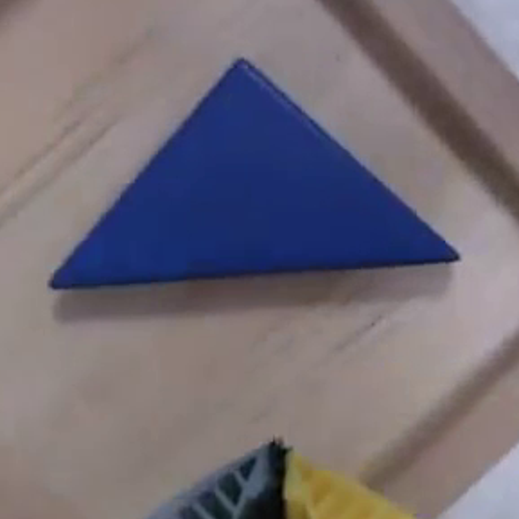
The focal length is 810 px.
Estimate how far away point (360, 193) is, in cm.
13.8
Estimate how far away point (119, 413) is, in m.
0.145
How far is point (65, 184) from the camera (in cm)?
14.3
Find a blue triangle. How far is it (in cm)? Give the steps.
Pixel: (248, 191)
Opposite edges: (239, 61), (254, 273)
Size in pixels = √((254 − 239)² + (273 − 61)²) = 213 px
True size ≈ 3.6 cm
Depth = focal length × true size / size in pixels = 810 × 3.6 / 213 = 13.7 cm
